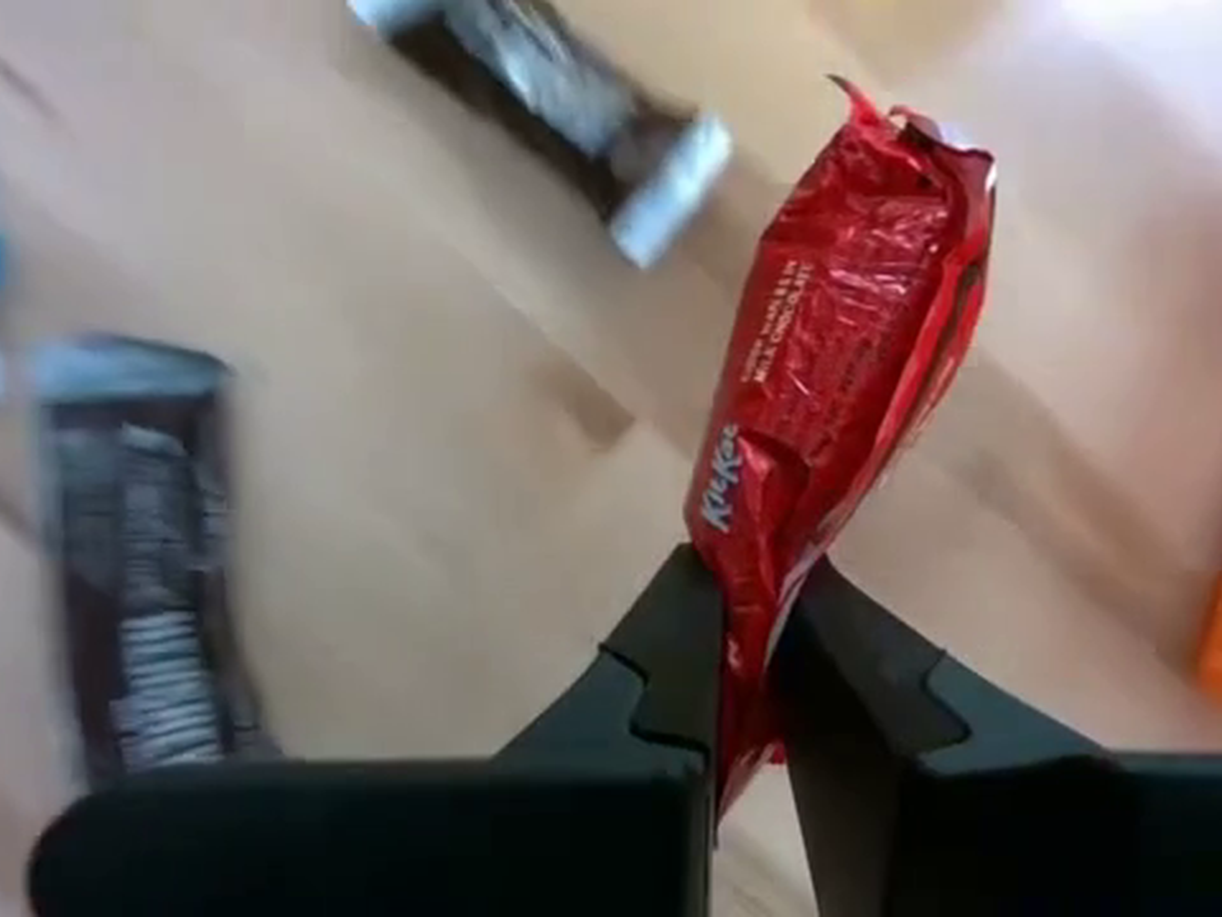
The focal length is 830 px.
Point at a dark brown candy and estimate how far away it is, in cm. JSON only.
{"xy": [136, 449], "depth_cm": 13.6}
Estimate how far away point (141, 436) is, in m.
0.14
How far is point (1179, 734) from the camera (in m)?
0.17
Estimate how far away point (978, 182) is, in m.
0.10
